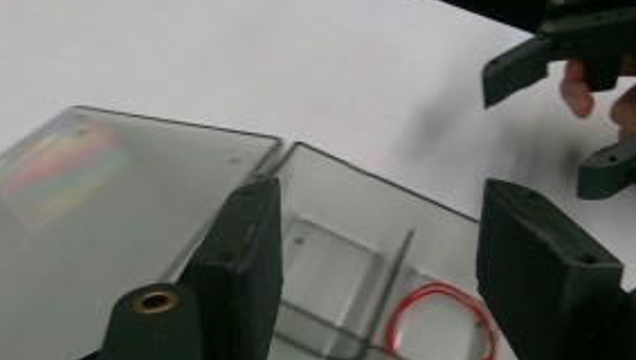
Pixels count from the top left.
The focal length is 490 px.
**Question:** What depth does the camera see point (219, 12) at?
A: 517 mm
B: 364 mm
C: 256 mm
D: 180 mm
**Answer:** B: 364 mm

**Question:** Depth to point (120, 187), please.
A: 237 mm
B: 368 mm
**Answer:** A: 237 mm

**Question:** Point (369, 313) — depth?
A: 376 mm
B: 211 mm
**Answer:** B: 211 mm

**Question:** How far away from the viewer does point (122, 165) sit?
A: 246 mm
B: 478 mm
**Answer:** A: 246 mm

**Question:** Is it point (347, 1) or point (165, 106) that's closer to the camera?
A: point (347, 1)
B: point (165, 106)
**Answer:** B: point (165, 106)

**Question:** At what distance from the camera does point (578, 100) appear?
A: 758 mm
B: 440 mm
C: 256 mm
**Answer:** C: 256 mm

